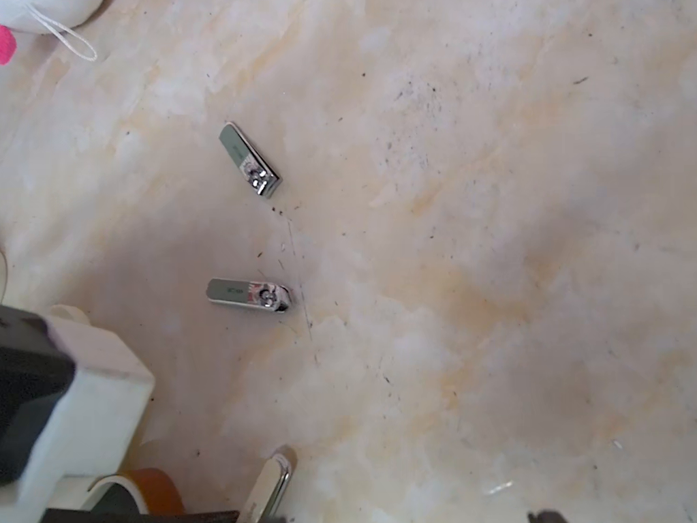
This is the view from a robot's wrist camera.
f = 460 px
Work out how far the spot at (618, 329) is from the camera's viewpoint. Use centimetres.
~15.1 cm
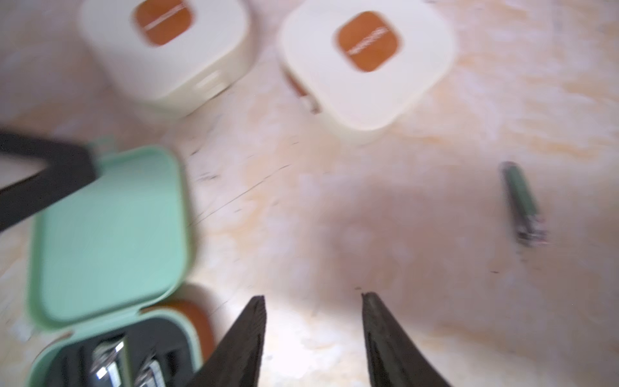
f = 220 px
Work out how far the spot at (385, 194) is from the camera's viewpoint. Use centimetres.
~16.9 cm
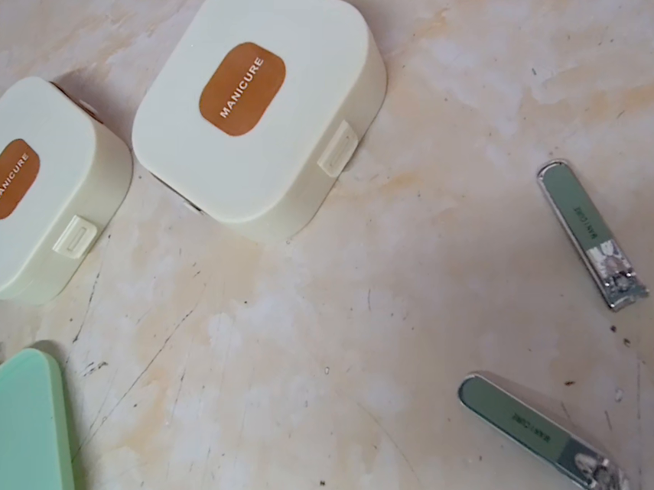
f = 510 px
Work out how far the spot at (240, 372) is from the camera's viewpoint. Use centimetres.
~23.3 cm
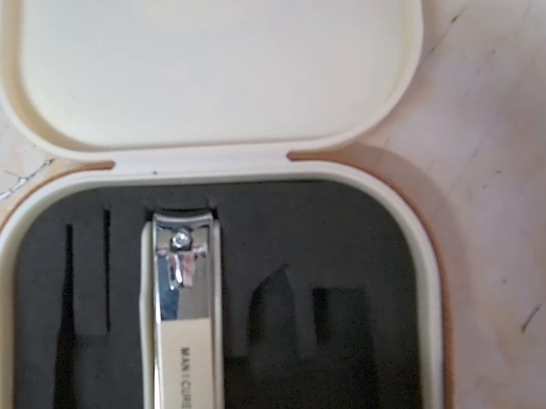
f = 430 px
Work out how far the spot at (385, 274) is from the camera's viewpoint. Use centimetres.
~10.7 cm
